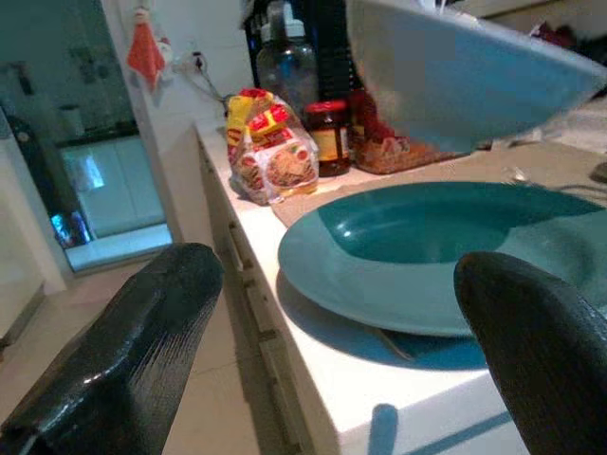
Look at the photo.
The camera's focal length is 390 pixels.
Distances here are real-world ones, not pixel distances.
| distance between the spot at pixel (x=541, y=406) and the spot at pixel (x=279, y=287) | 24.9 cm |
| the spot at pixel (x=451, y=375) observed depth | 19.7 cm |
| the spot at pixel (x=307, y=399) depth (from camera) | 23.1 cm |
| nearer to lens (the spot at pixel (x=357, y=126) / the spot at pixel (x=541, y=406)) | the spot at pixel (x=541, y=406) |
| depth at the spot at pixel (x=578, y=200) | 28.9 cm |
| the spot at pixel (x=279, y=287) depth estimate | 30.8 cm |
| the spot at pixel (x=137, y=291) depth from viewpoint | 7.2 cm |
